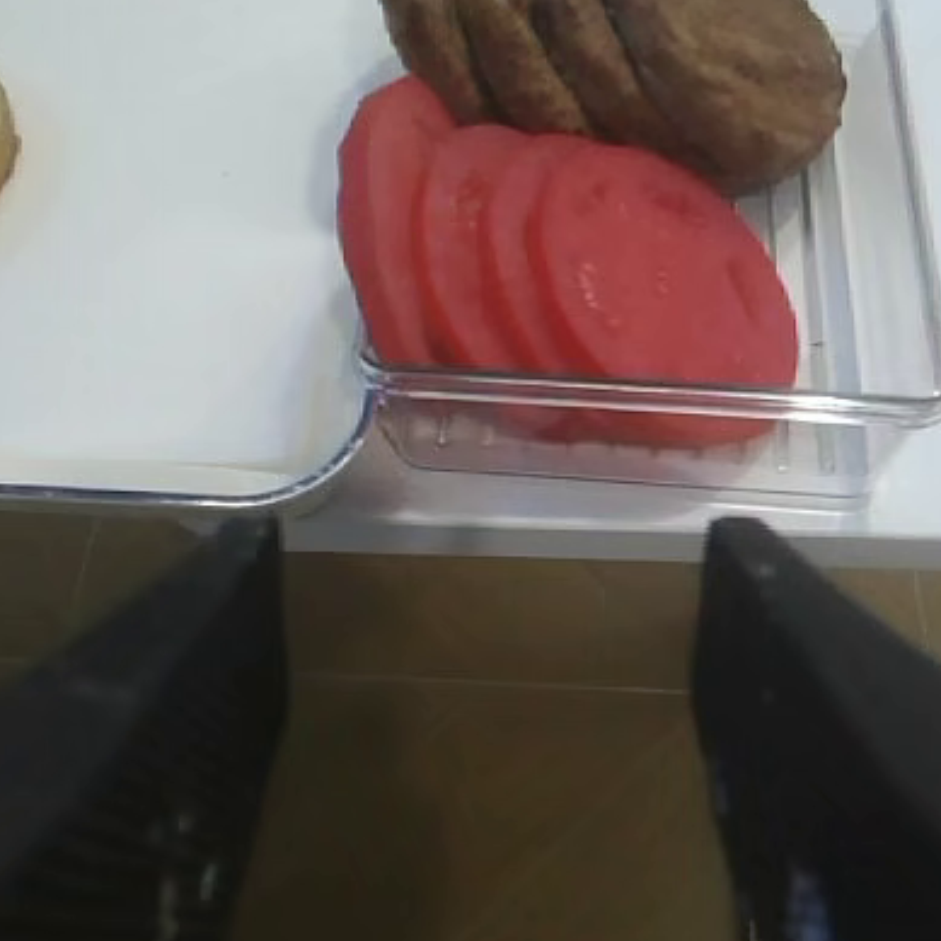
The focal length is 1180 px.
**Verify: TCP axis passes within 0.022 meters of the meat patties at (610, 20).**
No.

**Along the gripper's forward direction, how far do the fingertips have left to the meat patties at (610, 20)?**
217 millimeters along the approach axis.

